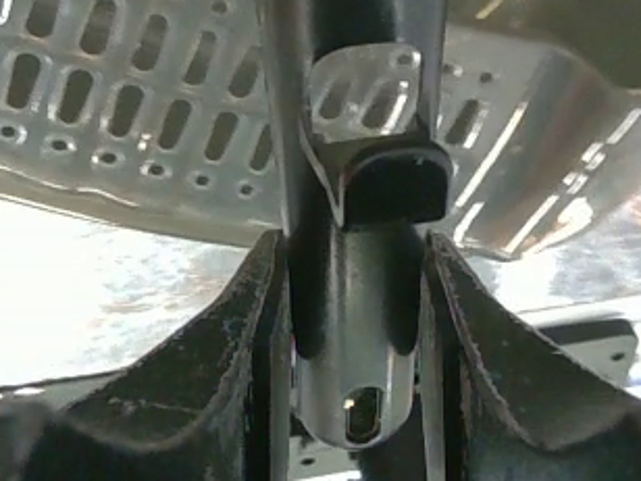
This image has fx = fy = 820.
camera-to-pixel [325, 321] distance ... 127 mm
camera-to-pixel [5, 346] distance ... 312 mm
camera-to-pixel [623, 90] distance ... 173 mm
